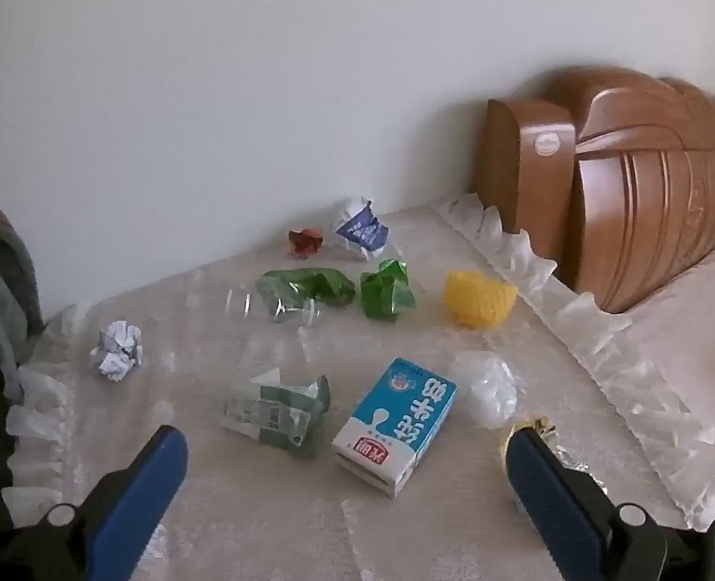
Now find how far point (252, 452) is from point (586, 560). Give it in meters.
~0.323 m
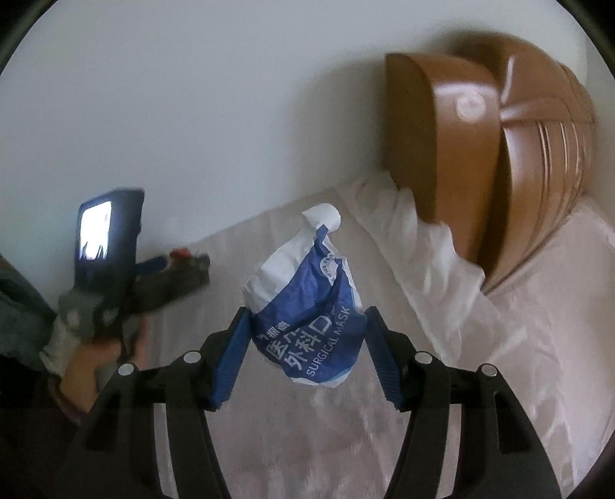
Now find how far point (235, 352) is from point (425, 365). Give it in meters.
~0.077 m
